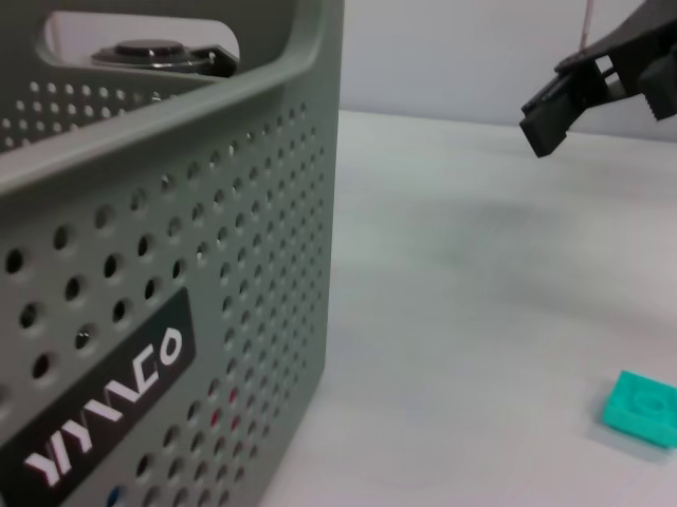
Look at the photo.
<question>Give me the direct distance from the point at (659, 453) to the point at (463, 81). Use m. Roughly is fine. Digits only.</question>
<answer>0.57</answer>
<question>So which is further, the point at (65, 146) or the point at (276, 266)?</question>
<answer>point at (276, 266)</answer>
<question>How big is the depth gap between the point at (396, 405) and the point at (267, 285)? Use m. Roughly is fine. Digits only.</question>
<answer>0.10</answer>
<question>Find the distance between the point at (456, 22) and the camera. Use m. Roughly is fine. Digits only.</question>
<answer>0.74</answer>
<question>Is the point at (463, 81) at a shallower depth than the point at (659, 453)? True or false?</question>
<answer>False</answer>
